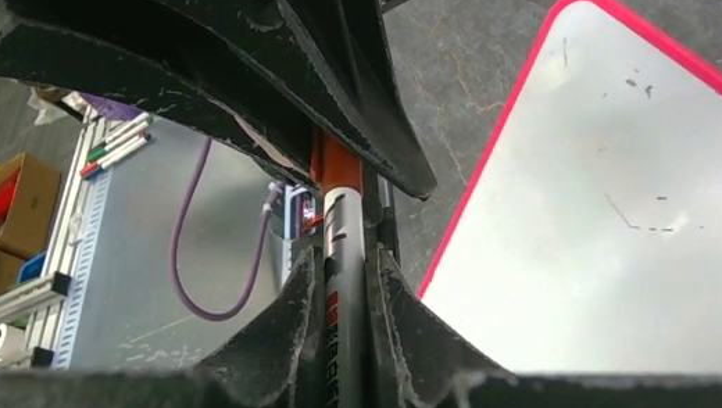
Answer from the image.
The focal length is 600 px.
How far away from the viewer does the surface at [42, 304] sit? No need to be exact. I'd estimate 33 inches.
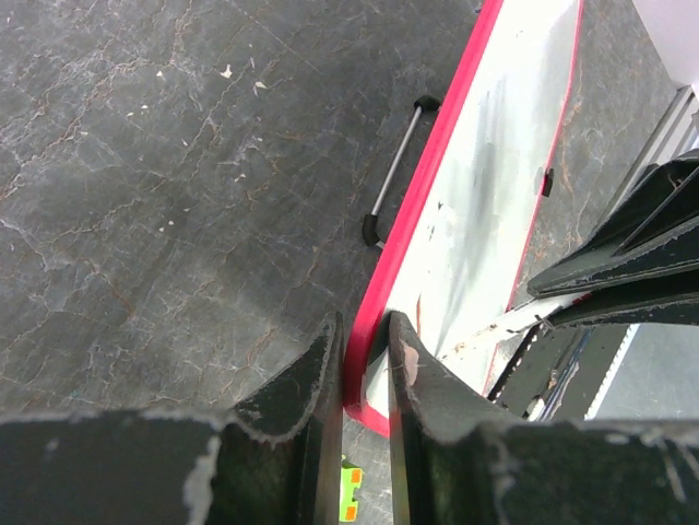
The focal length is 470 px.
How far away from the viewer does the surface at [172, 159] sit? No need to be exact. I'd estimate 13 inches.
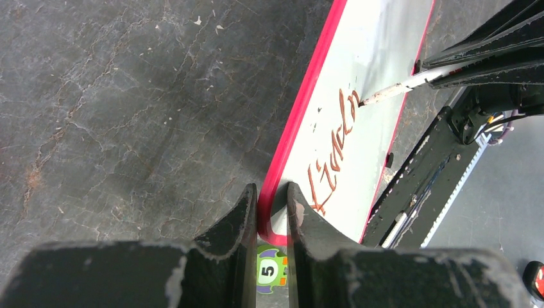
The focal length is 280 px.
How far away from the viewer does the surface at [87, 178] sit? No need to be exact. I'd estimate 11 inches.
